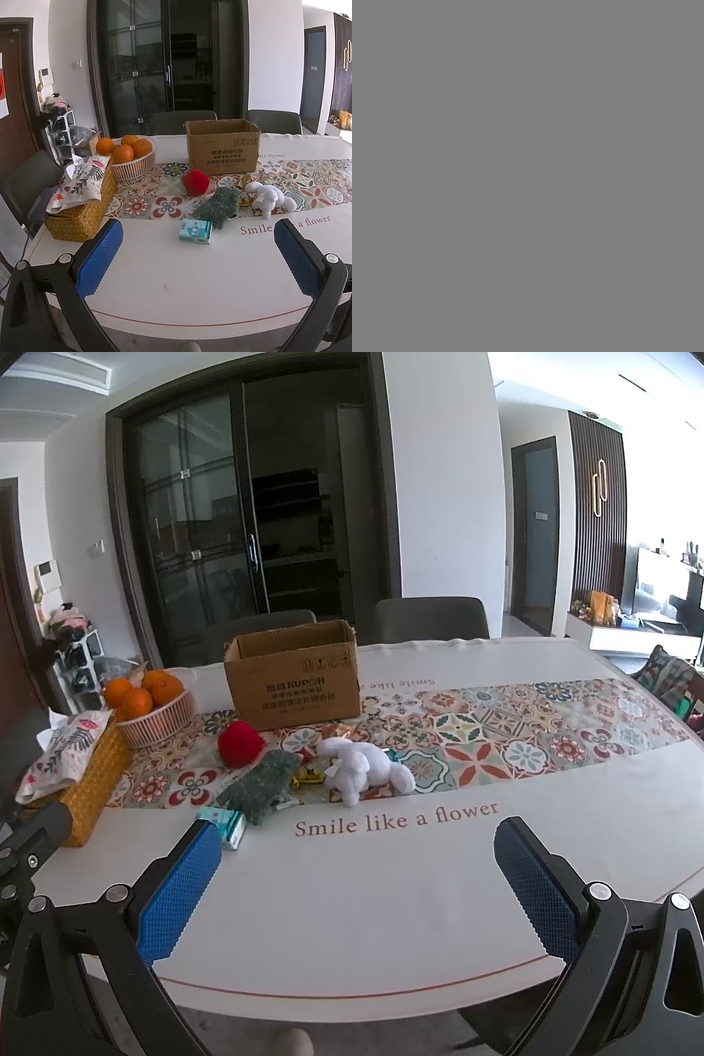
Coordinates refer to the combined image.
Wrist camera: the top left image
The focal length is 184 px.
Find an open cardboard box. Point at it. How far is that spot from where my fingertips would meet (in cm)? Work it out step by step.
Where the fingertips would meet: at (197, 215), depth ≈ 13.1 cm
Open cardboard box: at (222, 145), depth ≈ 56.9 cm
Ahead = object depth - fingertip depth = 56.9 - 13.1 = 43.8 cm
Right of the fingertips ≈ 7.5 cm
Down from the fingertips ≈ -10.3 cm
Distance = sqrt(ahead^2 + right^2 + down^2) = sqrt(43.8^2 + 7.5^2 + (-10.3)^2) = 45.6 cm
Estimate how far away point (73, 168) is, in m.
0.380
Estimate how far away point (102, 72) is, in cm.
155.4
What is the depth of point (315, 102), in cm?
298.8
